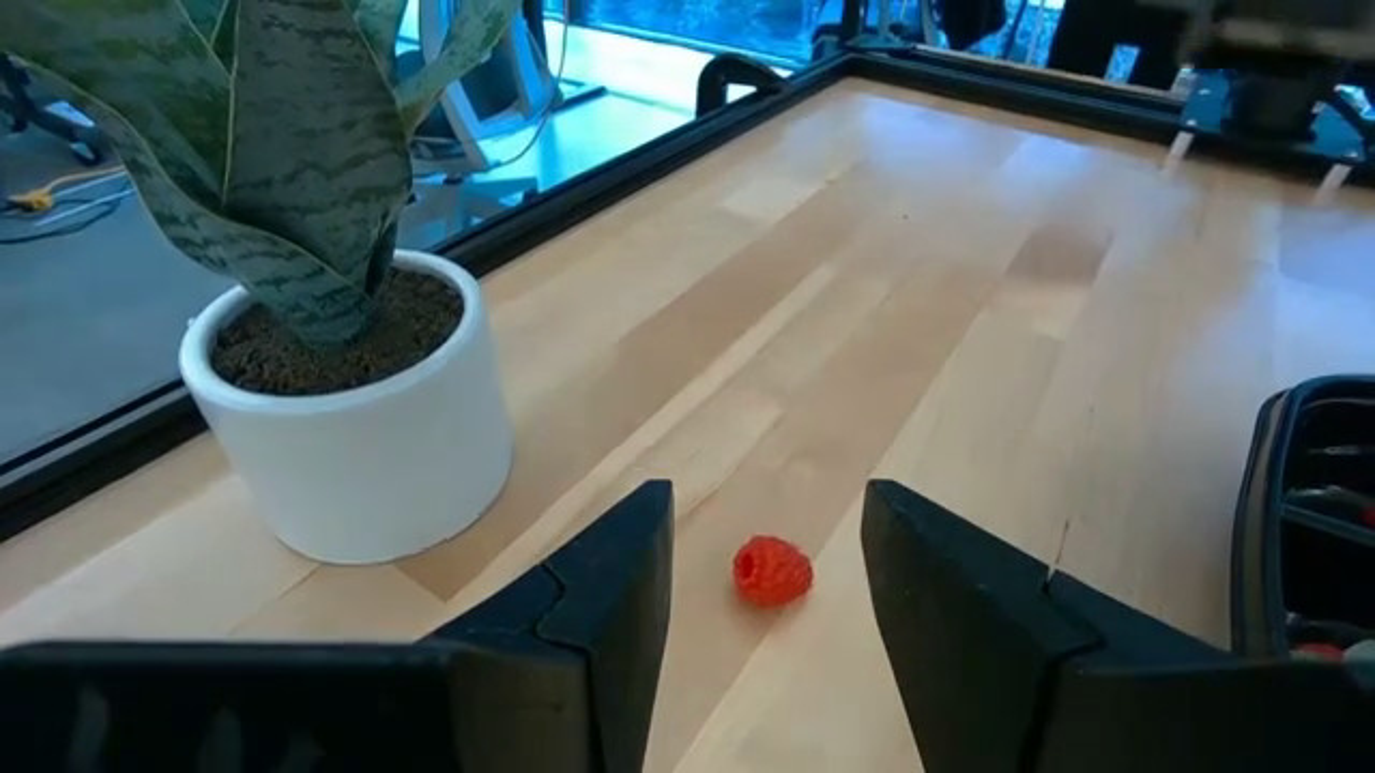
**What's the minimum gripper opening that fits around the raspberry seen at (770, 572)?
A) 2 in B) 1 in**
B

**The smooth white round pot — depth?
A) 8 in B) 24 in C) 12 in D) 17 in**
A

